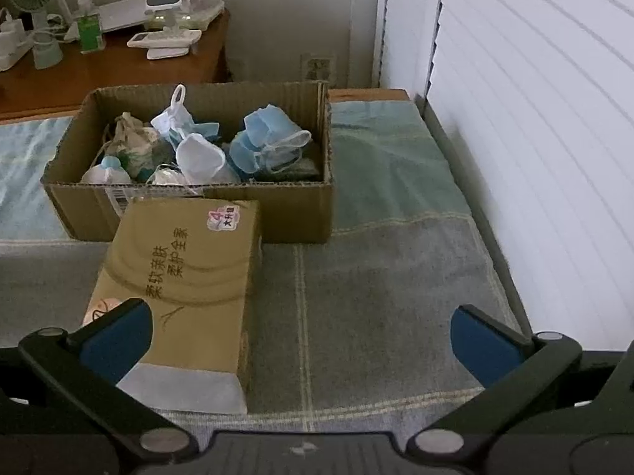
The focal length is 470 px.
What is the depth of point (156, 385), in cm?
23.2
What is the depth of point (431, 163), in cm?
43.3
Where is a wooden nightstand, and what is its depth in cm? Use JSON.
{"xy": [22, 92], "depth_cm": 68.8}
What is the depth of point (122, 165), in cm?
37.1
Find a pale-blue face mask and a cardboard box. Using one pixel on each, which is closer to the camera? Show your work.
Pale-blue face mask: pixel (272, 140), depth ≈ 35.8 cm
Cardboard box: pixel (188, 256), depth ≈ 27.5 cm
Comparison: 27.5 < 35.8
Answer: cardboard box
